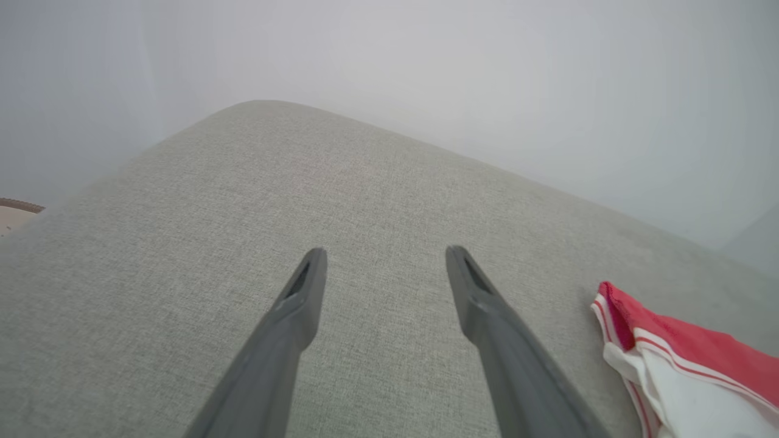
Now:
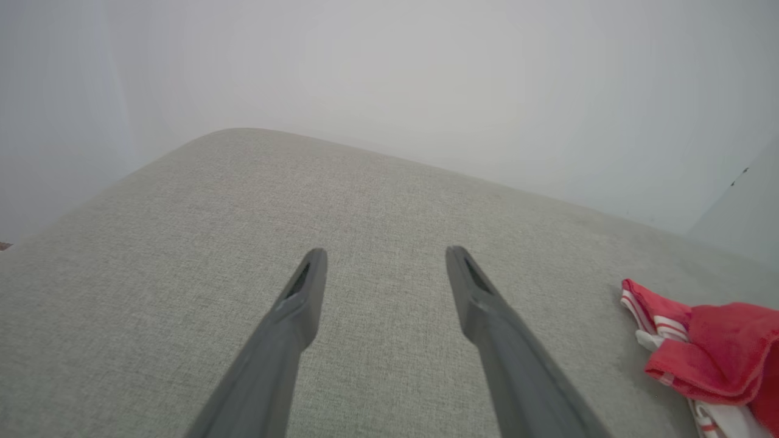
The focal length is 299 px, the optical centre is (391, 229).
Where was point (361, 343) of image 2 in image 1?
[401, 356]
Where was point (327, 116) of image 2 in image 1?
[359, 94]
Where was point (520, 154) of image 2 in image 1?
[558, 150]
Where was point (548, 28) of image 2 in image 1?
[609, 16]
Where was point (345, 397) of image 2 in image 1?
[385, 415]
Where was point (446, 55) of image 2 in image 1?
[494, 37]
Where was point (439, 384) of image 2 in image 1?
[482, 407]
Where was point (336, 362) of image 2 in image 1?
[375, 376]
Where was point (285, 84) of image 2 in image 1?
[317, 56]
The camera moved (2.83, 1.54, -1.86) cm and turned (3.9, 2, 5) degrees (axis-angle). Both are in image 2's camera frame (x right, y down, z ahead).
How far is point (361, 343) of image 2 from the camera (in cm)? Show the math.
In image 1: (401, 356)
Lens distortion: small
With the camera's turn undone = (401, 356) rotated by (-3.9, -2, -5) degrees = (403, 380)
Disparity in x = 403 - 361 = 42 px
Pixels from centre = 403 - 391 = 12 px
Depth = (focal length * move right - pixels from centre * move ahead) / disparity = (299 * 2.83 - 12 * (-1.86)) / 42 = (846.17 - (-22.32)) / 42 = 868.49 / 42 = 20.7 cm
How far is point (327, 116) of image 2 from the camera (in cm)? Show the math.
In image 1: (359, 94)
Lens distortion: small
With the camera's turn undone = (359, 94) rotated by (-3.9, -2, -5) degrees = (339, 121)
Disparity in x = 339 - 327 = 12 px
Pixels from centre = 339 - 391 = -52 px
Depth = (focal length * move right - pixels from centre * move ahead) / disparity = (299 * 2.83 - (-52) * (-1.86)) / 12 = (846.17 - 96.72) / 12 = 749.45 / 12 = 62.5 cm
